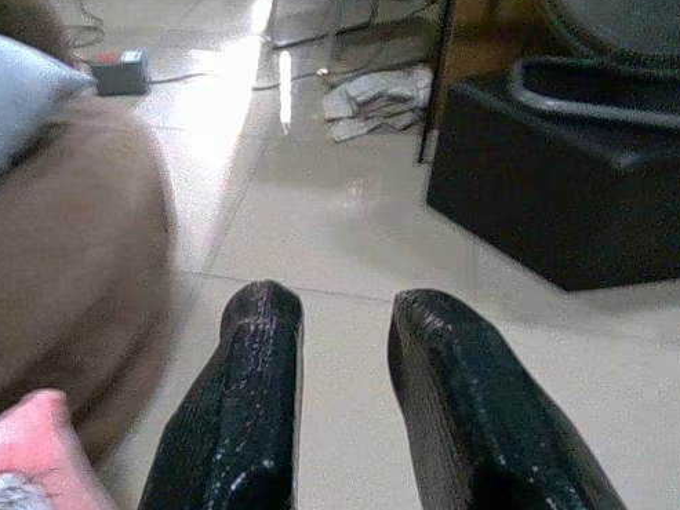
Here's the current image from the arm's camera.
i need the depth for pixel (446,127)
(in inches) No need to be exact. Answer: 43 in
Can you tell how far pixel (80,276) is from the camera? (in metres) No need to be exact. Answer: 0.62 m
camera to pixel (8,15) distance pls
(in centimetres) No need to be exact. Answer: 82 cm
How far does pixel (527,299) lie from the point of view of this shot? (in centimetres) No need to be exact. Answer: 104 cm
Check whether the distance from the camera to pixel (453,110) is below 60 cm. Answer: No
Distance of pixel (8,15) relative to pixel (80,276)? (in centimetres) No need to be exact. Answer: 49 cm
